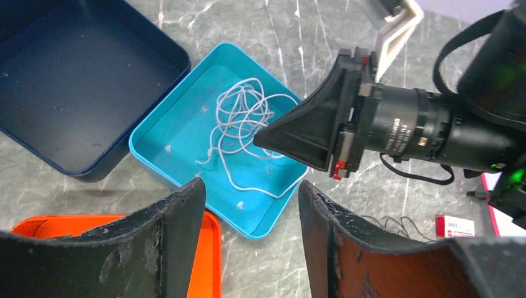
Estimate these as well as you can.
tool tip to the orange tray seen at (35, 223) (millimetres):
233
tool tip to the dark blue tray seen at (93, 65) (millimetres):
299
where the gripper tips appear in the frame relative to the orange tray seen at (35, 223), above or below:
above
